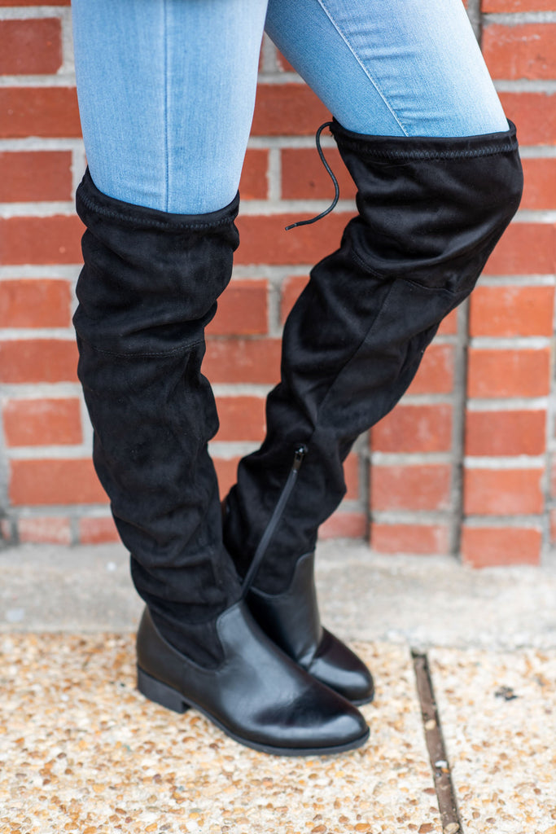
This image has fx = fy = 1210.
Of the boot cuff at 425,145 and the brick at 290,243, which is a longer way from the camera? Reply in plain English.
Of the two, the boot cuff at 425,145 and the brick at 290,243, the farther is the brick.
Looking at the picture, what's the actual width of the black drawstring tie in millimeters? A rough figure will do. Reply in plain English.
The true width of the black drawstring tie is 4 mm.
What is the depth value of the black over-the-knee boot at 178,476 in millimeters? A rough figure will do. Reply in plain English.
Relative to the camera, the black over-the-knee boot at 178,476 sits at a depth of 1155 mm.
